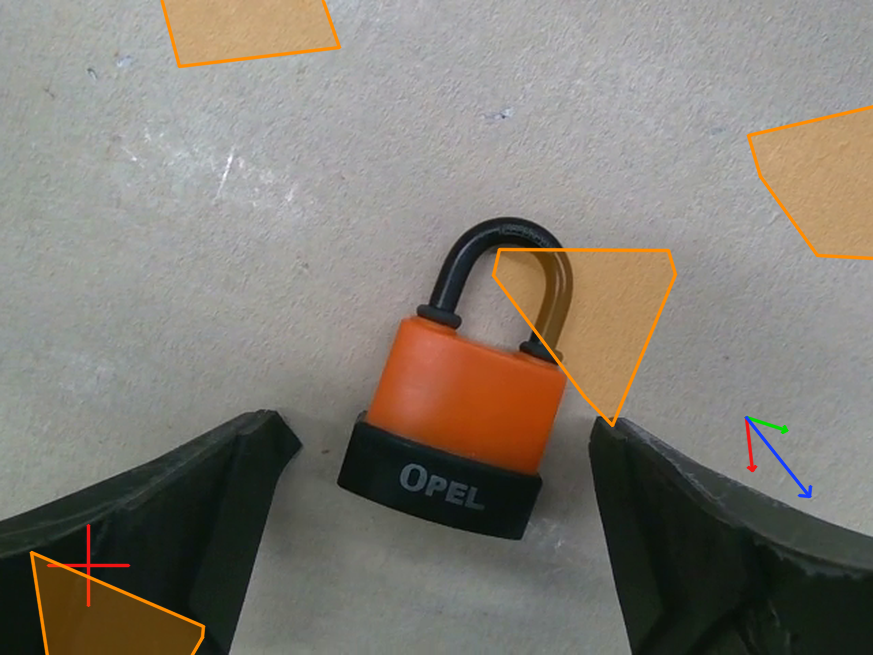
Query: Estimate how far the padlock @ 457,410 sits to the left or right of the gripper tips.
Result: Right 0.006 m
